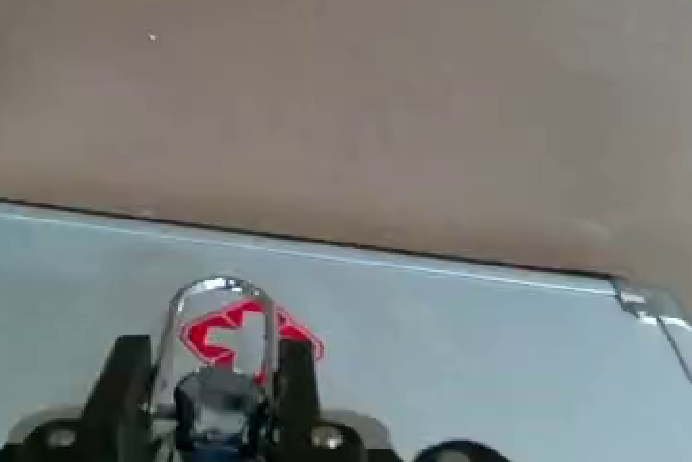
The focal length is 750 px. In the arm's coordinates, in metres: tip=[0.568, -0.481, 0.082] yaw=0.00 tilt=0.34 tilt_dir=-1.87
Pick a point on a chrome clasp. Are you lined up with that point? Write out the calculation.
Chrome clasp: pixel (217, 338)
Going straight down, the gripper lands at: (217, 378)
Gap right in the image ≈ -0.004 m
Gap up in the image ≈ -0.010 m, ignoring height (the point only appears above the landing spot because of the viewpoint)
Image right, in the arm's axes = (cos(yaw), sin(yaw)) = (cos(0.00), sin(0.00)) = (1.000, 0.000)
Image up, in the arm's axes = (-sin(yaw), cos(yaw)) = (0.000, 1.000)
Move = gap right * image right + gap up * image up = -0.004 * (1.000, 0.000) + (-0.010) * (0.000, 1.000) = (-0.004, -0.010) m
Target = tip + move = (0.568, -0.481) + (-0.004, -0.010) = (0.564, -0.491) m
Distance to move = sqrt((-0.004)^2 + (-0.010)^2) = 0.011 m
Lined up (within 0.02 m)? 0.011 < 0.02, so yes
